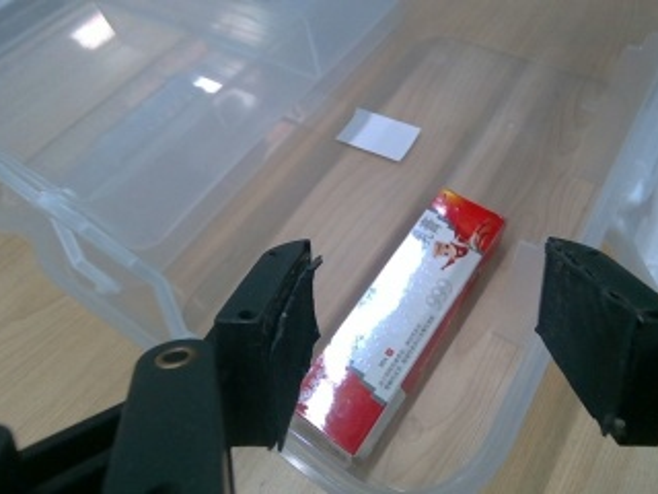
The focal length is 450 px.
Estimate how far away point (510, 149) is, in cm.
30.5
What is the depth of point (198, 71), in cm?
37.8
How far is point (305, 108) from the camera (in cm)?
34.3
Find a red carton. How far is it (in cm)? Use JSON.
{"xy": [367, 371], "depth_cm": 20.6}
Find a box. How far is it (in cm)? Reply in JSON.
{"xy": [149, 116], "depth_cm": 35.3}
